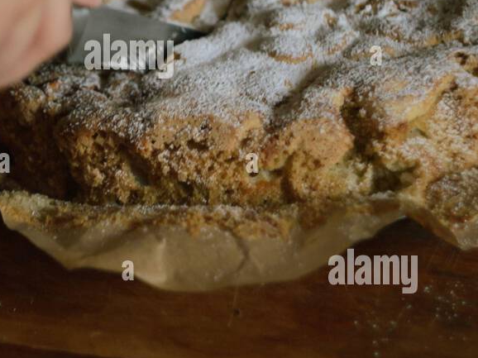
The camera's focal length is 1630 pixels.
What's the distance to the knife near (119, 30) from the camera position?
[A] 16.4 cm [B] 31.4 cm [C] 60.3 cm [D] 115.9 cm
[C]
